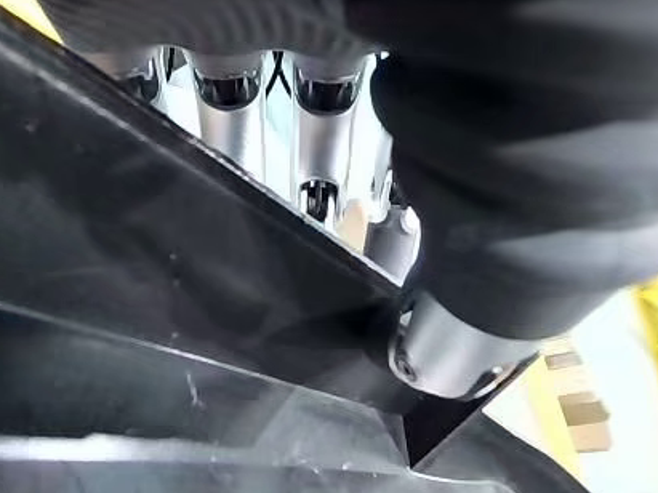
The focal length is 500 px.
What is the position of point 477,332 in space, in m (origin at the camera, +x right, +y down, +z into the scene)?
(0.025, 0.015, 0.088)

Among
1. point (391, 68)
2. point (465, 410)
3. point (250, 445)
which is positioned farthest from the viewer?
point (465, 410)

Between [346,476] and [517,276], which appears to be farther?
[346,476]

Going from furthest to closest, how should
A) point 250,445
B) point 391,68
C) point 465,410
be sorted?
1. point 465,410
2. point 250,445
3. point 391,68

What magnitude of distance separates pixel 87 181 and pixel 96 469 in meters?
0.047

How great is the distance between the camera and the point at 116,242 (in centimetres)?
8.7

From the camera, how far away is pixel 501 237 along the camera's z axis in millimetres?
70

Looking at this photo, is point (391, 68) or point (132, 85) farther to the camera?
point (132, 85)

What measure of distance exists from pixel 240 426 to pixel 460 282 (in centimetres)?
5.8

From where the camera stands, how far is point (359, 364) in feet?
0.436

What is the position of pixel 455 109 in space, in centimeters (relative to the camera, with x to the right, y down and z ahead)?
(1.4, -1.5, 6.1)

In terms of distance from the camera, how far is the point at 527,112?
56mm

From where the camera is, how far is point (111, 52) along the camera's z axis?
3.83 inches

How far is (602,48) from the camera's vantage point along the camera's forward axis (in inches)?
1.96

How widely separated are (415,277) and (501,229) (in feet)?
0.095

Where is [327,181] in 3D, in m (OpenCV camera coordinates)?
(-0.001, -0.020, 0.158)

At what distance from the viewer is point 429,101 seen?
0.063 meters

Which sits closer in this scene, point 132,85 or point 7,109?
point 7,109

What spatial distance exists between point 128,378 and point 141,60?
67mm

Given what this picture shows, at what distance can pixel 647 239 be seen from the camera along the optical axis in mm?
66

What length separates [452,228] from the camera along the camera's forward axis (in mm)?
74
